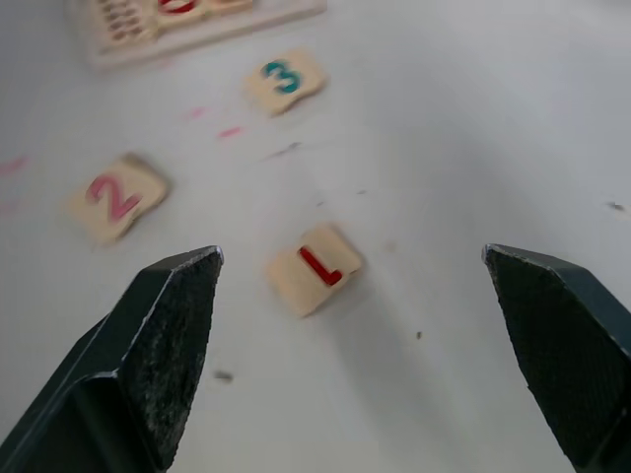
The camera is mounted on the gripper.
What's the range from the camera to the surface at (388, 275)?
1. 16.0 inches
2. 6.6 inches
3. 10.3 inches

2.

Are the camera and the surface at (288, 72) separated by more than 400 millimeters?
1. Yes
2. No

2.

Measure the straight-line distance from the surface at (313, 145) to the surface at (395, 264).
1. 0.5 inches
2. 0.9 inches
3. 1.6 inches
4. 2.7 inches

4.

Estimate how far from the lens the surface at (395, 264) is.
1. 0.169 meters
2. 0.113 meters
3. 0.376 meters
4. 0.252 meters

1.

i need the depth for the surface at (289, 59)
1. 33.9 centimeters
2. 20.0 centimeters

2.

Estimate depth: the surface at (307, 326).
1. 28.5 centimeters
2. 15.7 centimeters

2.

